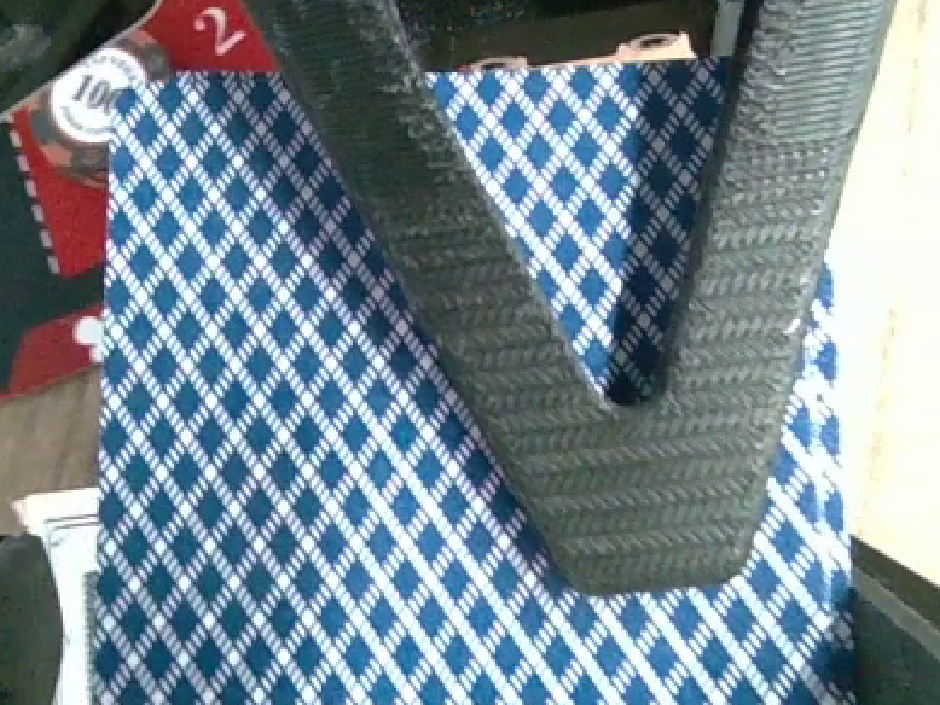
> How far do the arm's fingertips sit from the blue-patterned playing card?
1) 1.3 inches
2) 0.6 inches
2)
